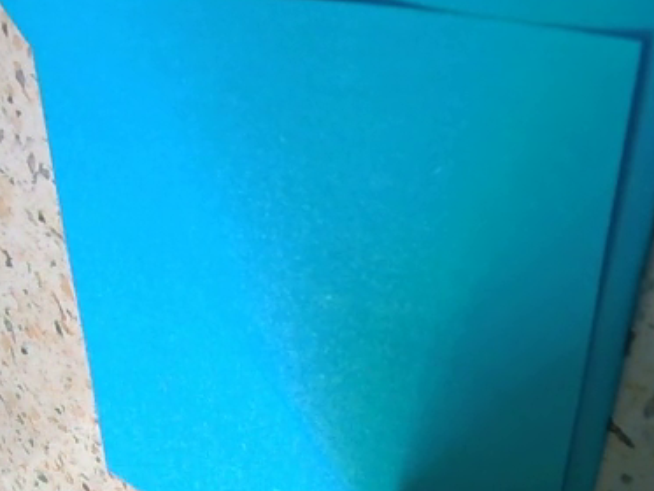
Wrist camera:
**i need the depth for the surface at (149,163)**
101 mm.

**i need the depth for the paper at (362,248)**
79 mm.

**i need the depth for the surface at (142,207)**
105 mm.

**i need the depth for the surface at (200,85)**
88 mm.

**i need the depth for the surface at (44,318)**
139 mm.

